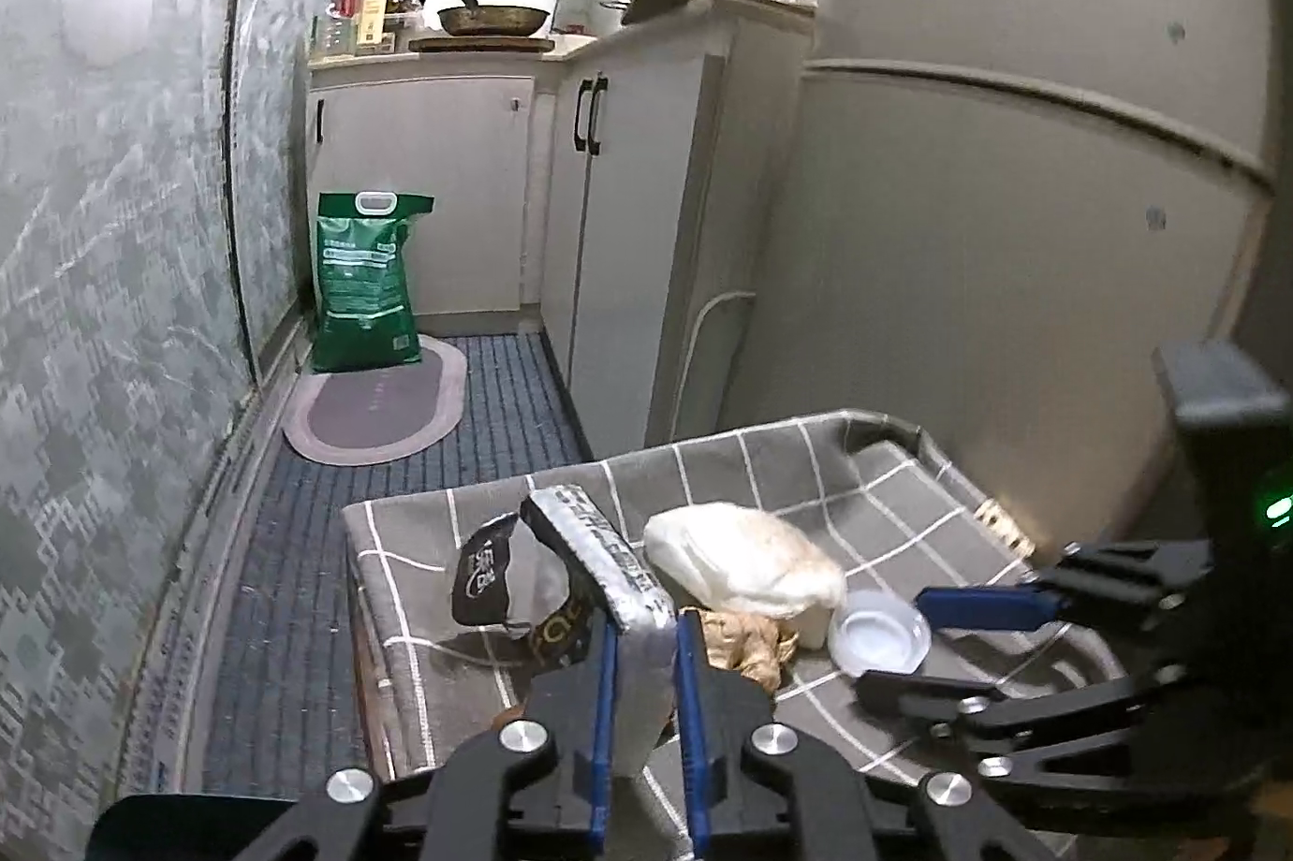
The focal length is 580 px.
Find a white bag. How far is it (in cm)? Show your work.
Position in the image: (742, 560)
Edges: (647, 523), (841, 602)
Span in the image = sqrt((841 - 647)^2 + (602 - 523)^2) = 209 px
Physical span: about 8.1 cm
Distance = focal length * physical span / span in the image = 580 * 8.1 / 209 = 22.5 cm
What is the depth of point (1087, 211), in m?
0.194
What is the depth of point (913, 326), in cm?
33.3
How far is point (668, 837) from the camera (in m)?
0.132
